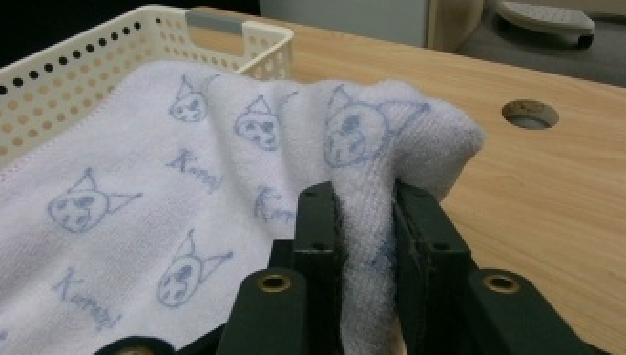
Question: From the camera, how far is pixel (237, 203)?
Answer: Maybe 0.13 m.

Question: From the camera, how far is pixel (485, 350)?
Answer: Maybe 0.06 m.

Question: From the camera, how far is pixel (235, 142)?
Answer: Maybe 0.15 m.

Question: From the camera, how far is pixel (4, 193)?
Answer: Maybe 0.15 m.

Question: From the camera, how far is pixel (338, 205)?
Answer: Maybe 0.10 m.

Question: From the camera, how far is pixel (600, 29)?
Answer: Maybe 1.70 m.

